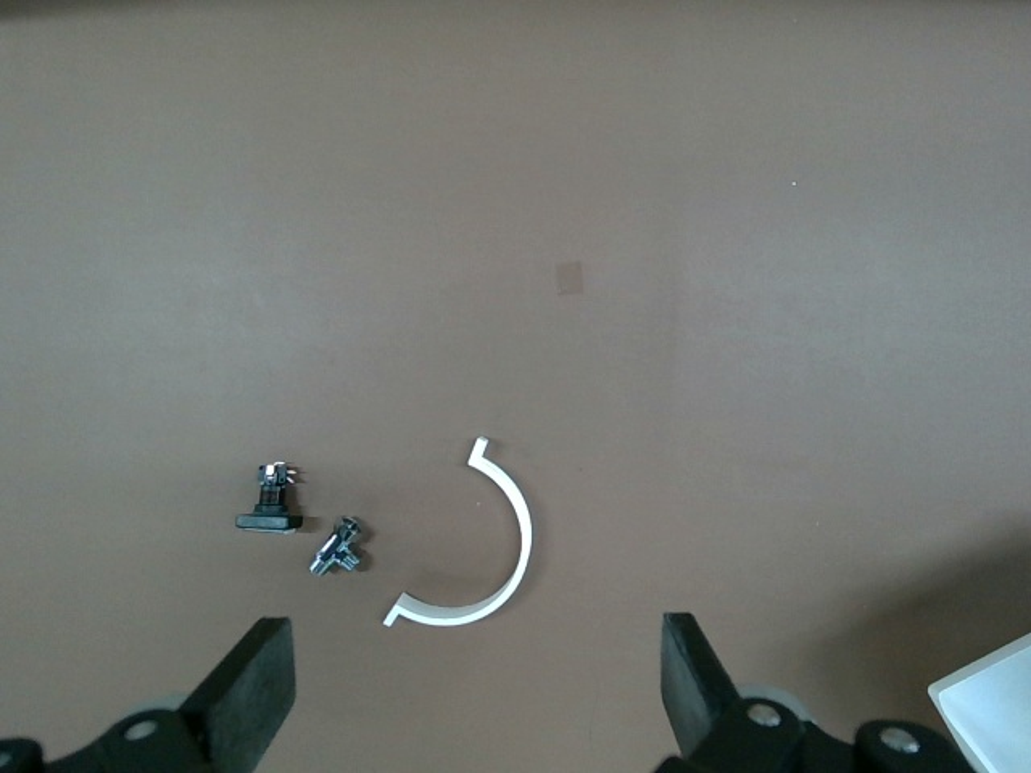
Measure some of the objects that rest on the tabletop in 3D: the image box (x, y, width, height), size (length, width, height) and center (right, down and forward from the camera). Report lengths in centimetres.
1. silver metal connector: [309, 519, 52, 58]; [5.8, 3.7, 1.8]; [-16.2, 15.5, 58.6] cm
2. white curved plastic part: [383, 436, 149, 190]; [19.3, 9.4, 1.8]; [-3.7, 15.4, 57.4] cm

